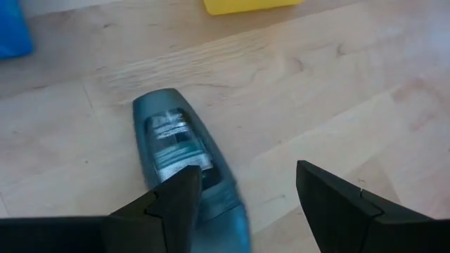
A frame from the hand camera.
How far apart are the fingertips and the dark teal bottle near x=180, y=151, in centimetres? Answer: about 3.7 centimetres
